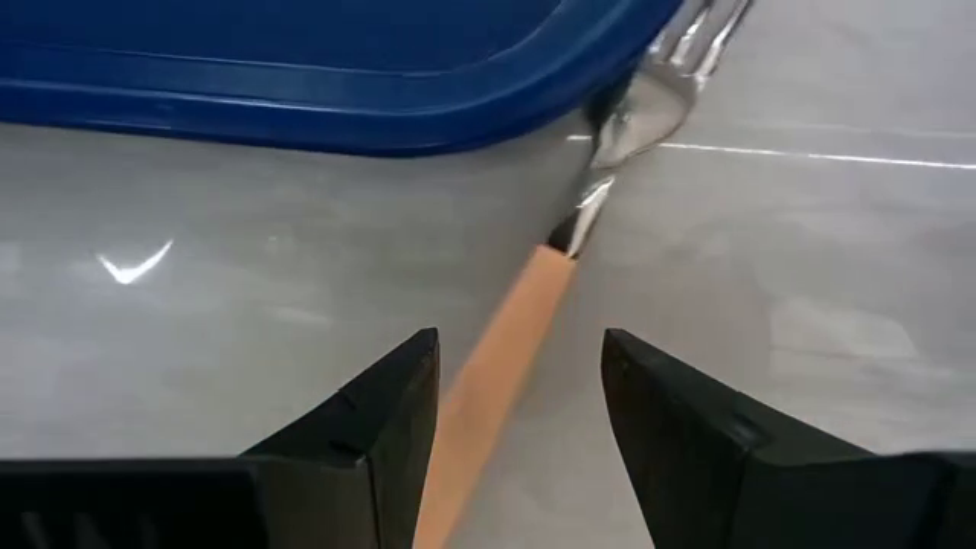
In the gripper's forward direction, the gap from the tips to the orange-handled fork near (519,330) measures 0.015 m.
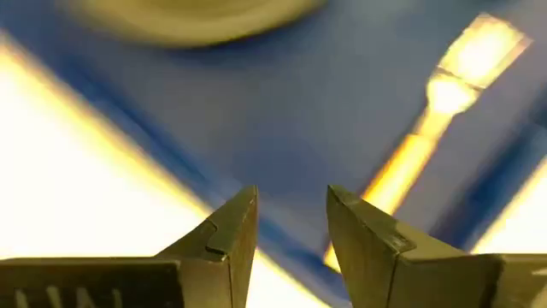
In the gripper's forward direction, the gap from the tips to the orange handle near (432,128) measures 0.102 m.
